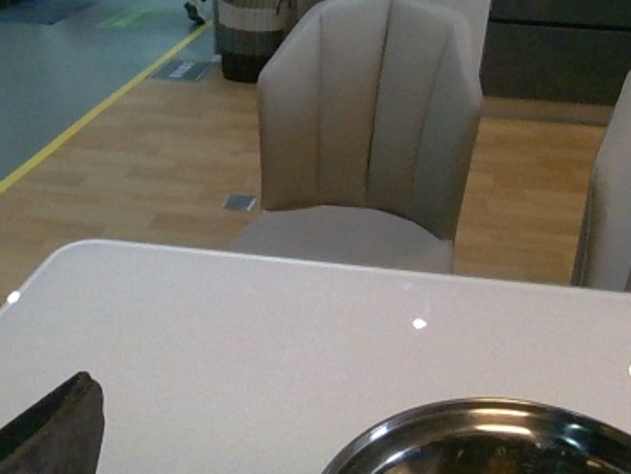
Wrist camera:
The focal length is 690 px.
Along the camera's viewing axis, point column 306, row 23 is 131.5 centimetres out.
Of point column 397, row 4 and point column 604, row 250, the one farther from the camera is point column 397, row 4.
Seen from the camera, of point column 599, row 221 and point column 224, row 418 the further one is point column 599, row 221.
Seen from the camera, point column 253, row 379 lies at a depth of 63.6 centimetres.
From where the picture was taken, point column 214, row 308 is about 73.6 centimetres away.
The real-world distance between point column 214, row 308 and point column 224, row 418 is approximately 17.1 centimetres.
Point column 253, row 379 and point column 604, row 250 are 69.4 centimetres apart.
